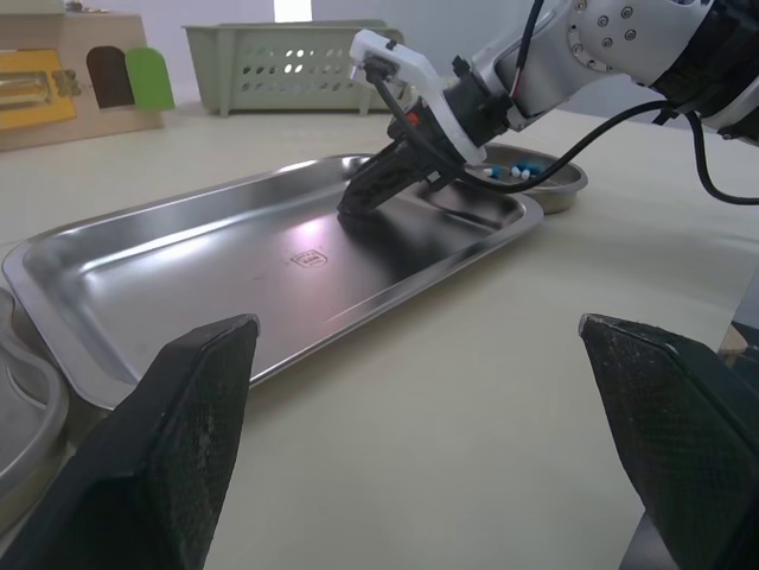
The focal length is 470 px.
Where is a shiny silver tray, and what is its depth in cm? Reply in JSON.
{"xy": [112, 285], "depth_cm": 28.4}
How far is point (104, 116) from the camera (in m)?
0.622
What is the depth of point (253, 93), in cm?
69.6
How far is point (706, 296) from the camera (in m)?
0.281
